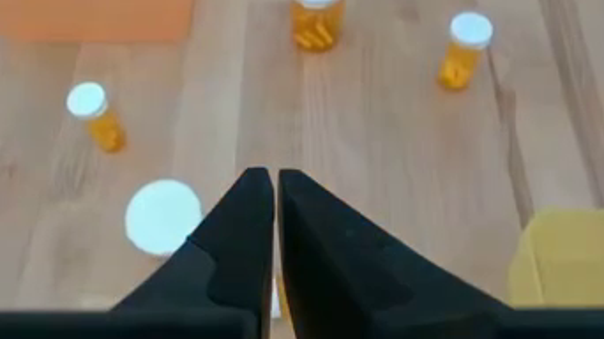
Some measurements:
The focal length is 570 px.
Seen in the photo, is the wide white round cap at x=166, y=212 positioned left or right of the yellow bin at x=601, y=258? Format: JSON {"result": "left"}
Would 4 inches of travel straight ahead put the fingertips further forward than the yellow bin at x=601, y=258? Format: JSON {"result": false}
